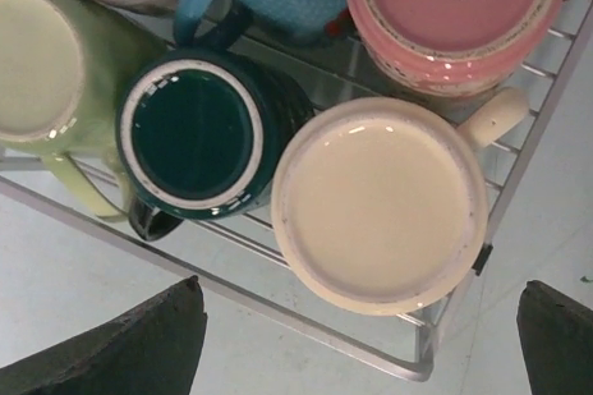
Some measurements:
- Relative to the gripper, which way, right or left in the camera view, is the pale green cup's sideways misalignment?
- left
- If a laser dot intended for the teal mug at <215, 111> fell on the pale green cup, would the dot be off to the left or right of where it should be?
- left
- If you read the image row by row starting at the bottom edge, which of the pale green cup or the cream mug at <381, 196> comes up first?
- the cream mug
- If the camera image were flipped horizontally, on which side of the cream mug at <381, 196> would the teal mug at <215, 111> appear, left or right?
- right
